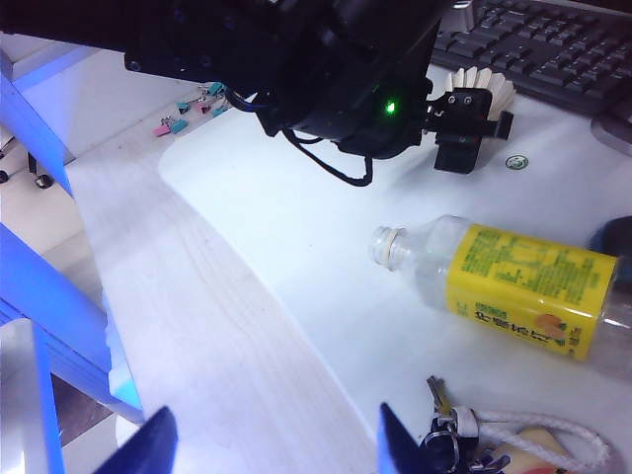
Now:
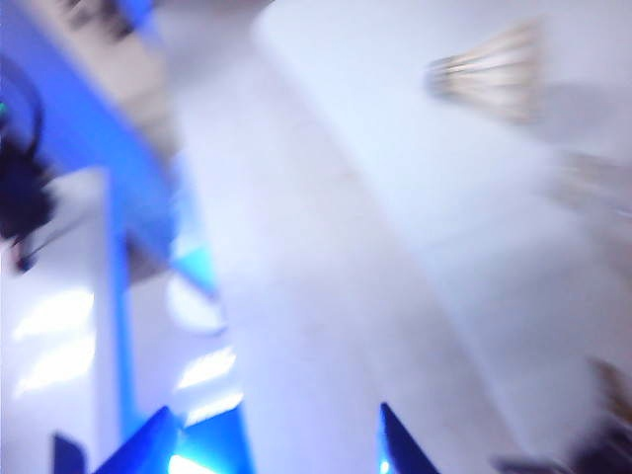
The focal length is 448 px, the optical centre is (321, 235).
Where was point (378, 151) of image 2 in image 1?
[264, 253]
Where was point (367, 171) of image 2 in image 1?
[257, 271]
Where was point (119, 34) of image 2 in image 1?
[40, 186]
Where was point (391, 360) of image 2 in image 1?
[302, 428]
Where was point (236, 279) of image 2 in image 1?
[160, 390]
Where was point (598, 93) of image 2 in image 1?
[417, 181]
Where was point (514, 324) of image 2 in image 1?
[378, 367]
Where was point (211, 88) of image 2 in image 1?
[124, 226]
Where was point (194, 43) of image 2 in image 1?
[105, 191]
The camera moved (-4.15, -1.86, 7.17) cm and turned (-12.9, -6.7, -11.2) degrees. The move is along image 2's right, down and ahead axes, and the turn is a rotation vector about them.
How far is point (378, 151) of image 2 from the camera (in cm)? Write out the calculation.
In image 1: (264, 253)
Lens distortion: small
With the camera's turn undone = (264, 253) rotated by (12.9, 6.7, 11.2) degrees = (324, 145)
Disparity in x = 324 - 378 = -54 px
Pixels from centre = 324 - 321 = 3 px
Depth = (focal length * move right - pixels from centre * move ahead) / disparity = (448 * (-4.15) - 3 * 7.17) / (-54) = (-1859.2 - 21.51) / (-54) = -1880.71 / (-54) = 34.8 cm
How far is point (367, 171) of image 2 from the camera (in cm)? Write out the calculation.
In image 1: (257, 271)
Lens distortion: small
With the camera's turn undone = (257, 271) rotated by (12.9, 6.7, 11.2) degrees = (313, 162)
Disparity in x = 313 - 367 = -54 px
Pixels from centre = 313 - 321 = -8 px
Depth = (focal length * move right - pixels from centre * move ahead) / disparity = (448 * (-4.15) - (-8) * 7.17) / (-54) = (-1859.2 - (-57.36)) / (-54) = -1801.84 / (-54) = 33.4 cm
